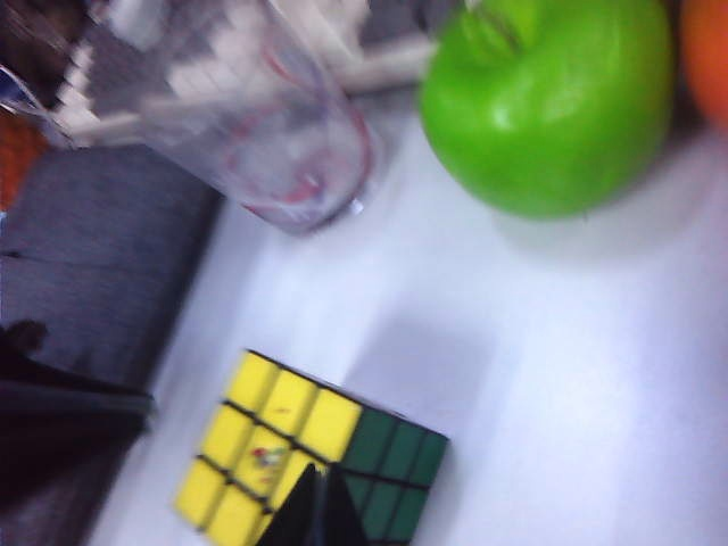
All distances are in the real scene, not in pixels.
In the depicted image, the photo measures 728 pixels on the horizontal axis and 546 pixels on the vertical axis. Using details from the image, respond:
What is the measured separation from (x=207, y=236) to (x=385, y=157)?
5.00 inches

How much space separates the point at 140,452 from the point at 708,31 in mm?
304

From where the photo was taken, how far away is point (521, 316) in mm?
195

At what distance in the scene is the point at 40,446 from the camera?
19.7 centimetres

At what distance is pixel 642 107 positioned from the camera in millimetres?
145

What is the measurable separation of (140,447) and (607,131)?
0.27 m

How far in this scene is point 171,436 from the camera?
274 mm

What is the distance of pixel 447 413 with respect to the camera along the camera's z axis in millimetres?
196

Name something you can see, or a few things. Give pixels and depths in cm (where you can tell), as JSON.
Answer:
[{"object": "green apple", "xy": [552, 101], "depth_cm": 14.4}, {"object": "cube", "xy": [306, 462]}, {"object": "clear cup", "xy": [274, 135]}]

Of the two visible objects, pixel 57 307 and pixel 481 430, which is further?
pixel 57 307

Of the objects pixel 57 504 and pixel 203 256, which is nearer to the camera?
pixel 57 504

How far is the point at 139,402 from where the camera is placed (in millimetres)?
222

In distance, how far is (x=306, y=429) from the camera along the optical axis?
15.5 cm

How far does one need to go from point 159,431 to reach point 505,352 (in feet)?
0.64

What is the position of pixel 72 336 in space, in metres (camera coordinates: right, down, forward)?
(-0.187, 0.041, 0.326)

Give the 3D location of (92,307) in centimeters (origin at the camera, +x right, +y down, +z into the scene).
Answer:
(-17.4, 2.3, 32.5)

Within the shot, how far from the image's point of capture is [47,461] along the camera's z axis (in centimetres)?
20.0

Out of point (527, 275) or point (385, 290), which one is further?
point (385, 290)
